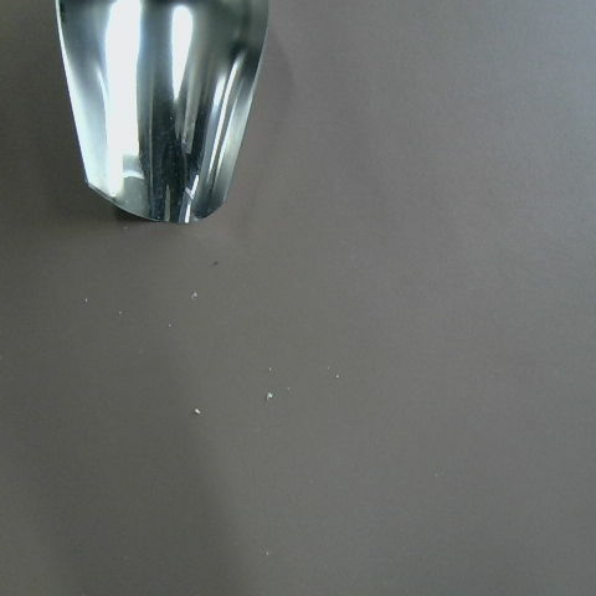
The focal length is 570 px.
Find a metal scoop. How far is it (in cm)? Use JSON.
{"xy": [162, 71], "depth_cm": 27.7}
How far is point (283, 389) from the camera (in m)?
0.312
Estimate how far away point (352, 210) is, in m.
0.311
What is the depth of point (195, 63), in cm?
27.7
